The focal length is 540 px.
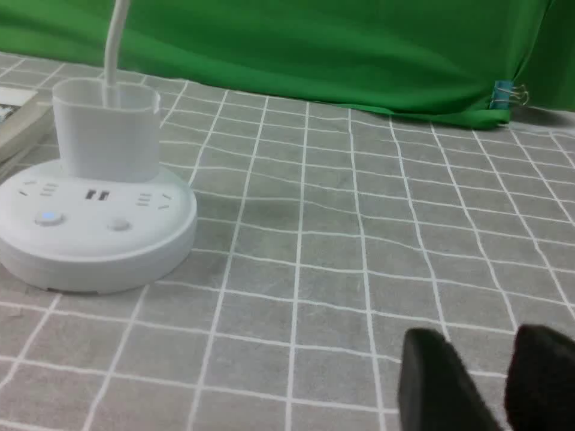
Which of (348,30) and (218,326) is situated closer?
(218,326)

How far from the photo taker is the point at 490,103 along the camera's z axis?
2.205 feet

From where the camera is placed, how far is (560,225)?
50.3 cm

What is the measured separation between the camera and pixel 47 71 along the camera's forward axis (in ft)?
2.070

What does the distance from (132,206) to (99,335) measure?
0.315ft

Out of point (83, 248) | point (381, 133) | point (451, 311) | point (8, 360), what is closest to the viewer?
point (8, 360)

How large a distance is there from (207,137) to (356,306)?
261 millimetres

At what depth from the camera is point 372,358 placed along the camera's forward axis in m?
0.331

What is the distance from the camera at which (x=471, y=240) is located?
0.459 metres

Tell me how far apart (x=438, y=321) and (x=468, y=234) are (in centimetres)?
12.5

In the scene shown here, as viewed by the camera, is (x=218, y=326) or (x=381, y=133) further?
(x=381, y=133)

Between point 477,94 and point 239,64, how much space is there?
29.2 cm

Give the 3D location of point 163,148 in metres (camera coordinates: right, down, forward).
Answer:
(-0.118, -0.064, 0.515)

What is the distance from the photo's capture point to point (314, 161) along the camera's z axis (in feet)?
1.769

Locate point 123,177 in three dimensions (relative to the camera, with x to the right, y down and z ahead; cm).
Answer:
(-12.0, -2.8, 39.5)

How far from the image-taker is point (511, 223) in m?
0.494

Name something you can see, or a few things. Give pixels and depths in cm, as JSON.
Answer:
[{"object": "grey coffee tablecloth", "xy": [305, 269], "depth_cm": 39.4}, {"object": "white desk lamp", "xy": [93, 233], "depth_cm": 34.3}, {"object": "blue binder clip", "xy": [507, 95], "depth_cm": 66.5}]

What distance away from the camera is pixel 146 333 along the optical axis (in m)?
0.321
